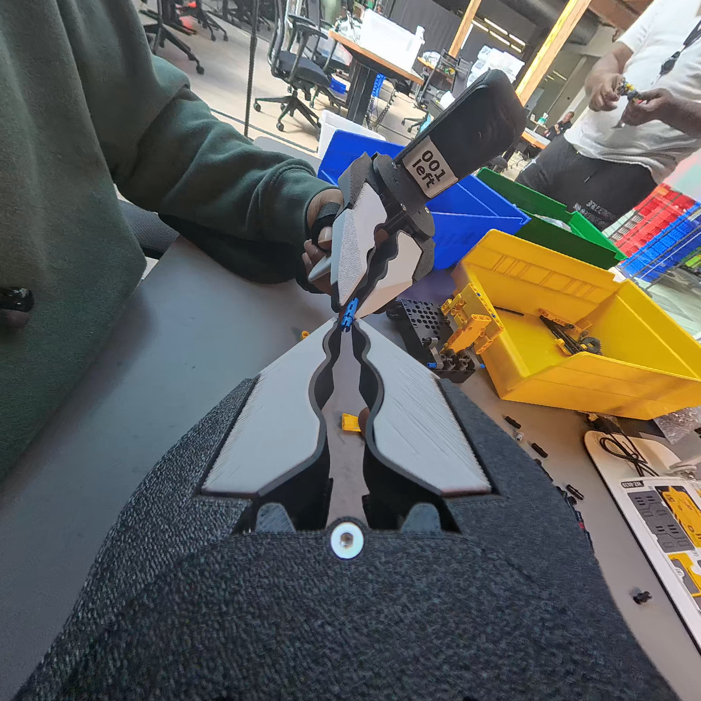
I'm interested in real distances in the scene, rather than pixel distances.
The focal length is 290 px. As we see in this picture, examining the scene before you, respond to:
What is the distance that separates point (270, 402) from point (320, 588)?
4.9 cm

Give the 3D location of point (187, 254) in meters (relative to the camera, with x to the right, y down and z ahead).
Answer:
(-0.169, -0.100, 0.306)

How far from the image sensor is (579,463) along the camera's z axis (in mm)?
315

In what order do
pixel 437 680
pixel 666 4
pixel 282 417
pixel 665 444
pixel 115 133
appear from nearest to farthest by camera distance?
pixel 437 680
pixel 282 417
pixel 115 133
pixel 665 444
pixel 666 4

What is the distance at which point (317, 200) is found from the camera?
0.909ft

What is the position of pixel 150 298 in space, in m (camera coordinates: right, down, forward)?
(-0.175, -0.045, 0.257)

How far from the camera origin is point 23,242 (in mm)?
149

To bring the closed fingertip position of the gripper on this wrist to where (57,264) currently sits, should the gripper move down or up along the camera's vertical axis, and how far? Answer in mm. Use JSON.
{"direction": "up", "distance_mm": 35}

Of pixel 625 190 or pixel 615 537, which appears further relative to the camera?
pixel 625 190

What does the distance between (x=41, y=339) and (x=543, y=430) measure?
43.0cm

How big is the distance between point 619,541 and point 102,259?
1.580ft

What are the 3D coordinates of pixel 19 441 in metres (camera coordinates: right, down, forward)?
(-0.171, 0.047, 0.152)

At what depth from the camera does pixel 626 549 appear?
10.50 inches

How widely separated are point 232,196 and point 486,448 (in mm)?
326

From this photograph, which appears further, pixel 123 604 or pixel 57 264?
pixel 57 264

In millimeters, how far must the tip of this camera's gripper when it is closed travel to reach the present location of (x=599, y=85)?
1358

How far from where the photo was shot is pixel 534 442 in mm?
312

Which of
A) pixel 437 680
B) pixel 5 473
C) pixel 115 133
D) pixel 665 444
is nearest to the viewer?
pixel 437 680

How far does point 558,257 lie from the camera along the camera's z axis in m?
0.424

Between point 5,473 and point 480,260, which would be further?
point 480,260

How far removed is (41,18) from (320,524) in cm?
33.4

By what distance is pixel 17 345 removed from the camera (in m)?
0.150

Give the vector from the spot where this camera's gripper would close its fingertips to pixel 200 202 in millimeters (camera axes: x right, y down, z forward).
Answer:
(-155, -139, 152)

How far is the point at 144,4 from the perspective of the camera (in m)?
3.095

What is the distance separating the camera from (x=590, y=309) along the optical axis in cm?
50.2

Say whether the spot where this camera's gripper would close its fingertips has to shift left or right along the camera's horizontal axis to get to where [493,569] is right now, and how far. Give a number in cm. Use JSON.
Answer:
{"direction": "right", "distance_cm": 2.3}

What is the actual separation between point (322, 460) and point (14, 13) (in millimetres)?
273
